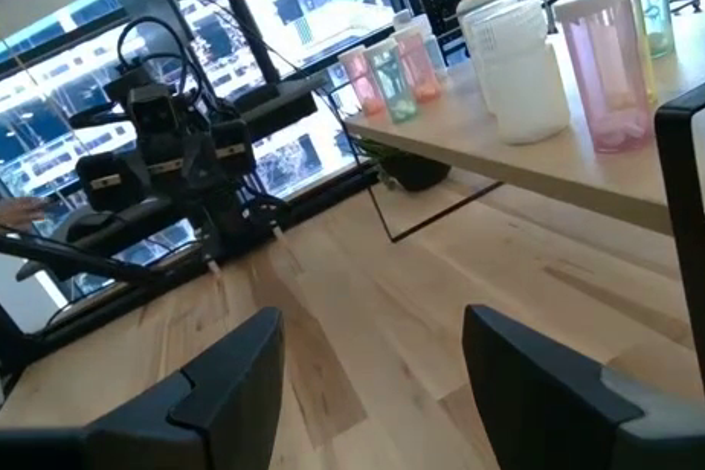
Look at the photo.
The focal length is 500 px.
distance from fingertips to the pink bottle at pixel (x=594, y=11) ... 14.3 centimeters.
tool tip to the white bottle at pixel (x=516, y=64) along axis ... 14.5 centimeters.
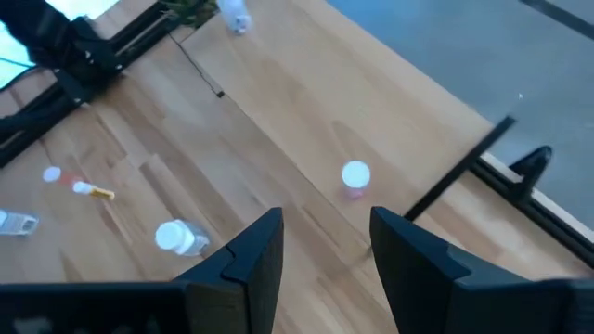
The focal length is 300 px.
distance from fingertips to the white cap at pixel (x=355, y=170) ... 18.3 centimeters.
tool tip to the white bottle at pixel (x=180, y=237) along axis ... 26.8 centimeters.
